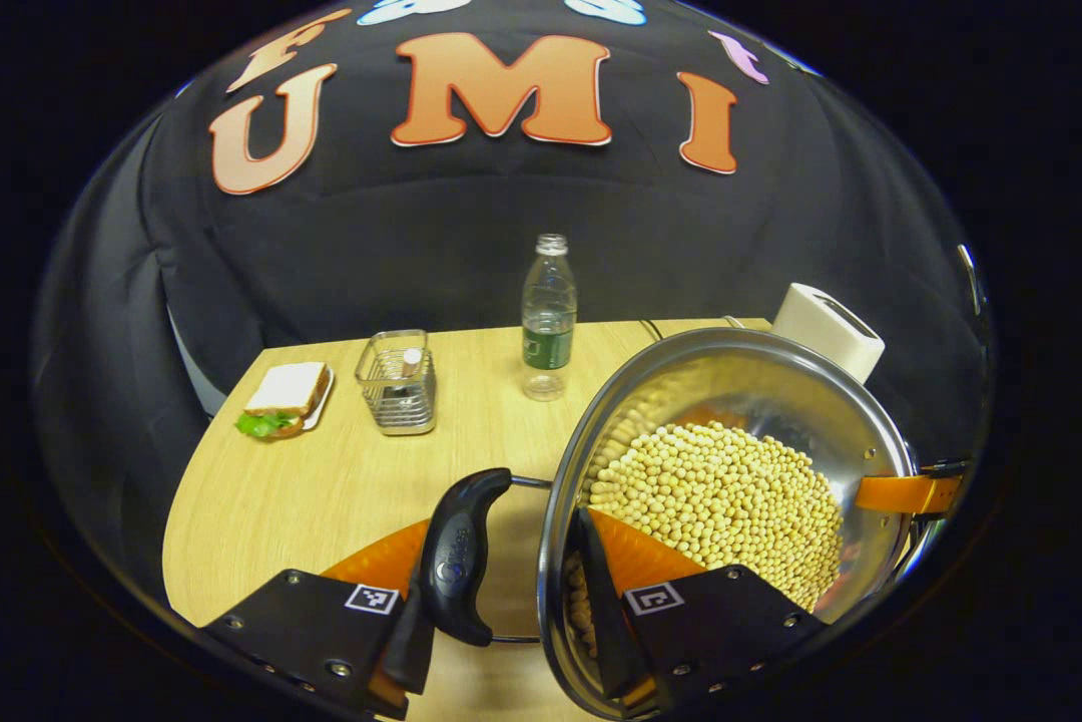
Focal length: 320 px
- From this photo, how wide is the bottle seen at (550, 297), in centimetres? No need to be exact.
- The bottle seen at (550, 297): about 6 cm.
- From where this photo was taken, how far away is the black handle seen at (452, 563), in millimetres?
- It's roughly 85 mm from the lens.
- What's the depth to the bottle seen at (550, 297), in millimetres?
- 325 mm.
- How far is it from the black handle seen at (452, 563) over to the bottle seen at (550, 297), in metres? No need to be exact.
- Somewhere around 0.29 m.
